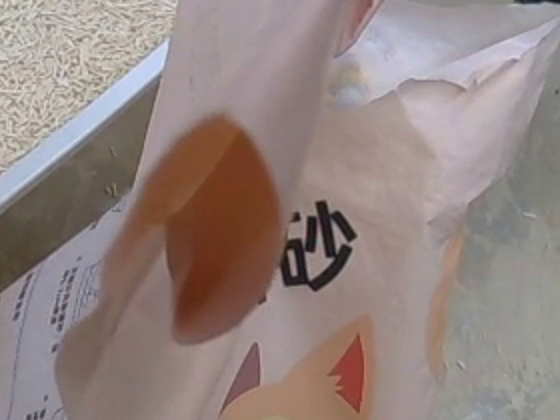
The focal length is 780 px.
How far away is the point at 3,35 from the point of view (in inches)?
14.31

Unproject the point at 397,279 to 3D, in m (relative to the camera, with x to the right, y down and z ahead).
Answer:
(0.034, 0.021, 0.237)

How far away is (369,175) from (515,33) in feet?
0.184

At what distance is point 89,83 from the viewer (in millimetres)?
370

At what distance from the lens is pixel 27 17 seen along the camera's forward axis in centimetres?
37.3

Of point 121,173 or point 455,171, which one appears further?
point 121,173

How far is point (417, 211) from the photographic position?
230 millimetres

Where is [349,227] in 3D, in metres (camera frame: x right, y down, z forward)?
(0.020, 0.005, 0.234)

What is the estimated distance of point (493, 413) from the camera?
39.1 cm

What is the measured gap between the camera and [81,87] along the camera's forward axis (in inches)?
14.46

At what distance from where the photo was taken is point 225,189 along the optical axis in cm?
7.1

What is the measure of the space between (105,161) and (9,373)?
0.198 m

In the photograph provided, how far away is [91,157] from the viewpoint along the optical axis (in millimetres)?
364

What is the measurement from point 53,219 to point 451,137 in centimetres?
19.0

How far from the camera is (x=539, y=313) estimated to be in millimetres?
430

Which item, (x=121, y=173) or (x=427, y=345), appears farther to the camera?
(x=121, y=173)

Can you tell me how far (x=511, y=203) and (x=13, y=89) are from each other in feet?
0.900

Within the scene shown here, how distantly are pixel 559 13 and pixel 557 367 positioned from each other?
233 mm

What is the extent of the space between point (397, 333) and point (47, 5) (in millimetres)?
246

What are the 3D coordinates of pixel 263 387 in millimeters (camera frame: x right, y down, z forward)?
(-5, 53, 230)
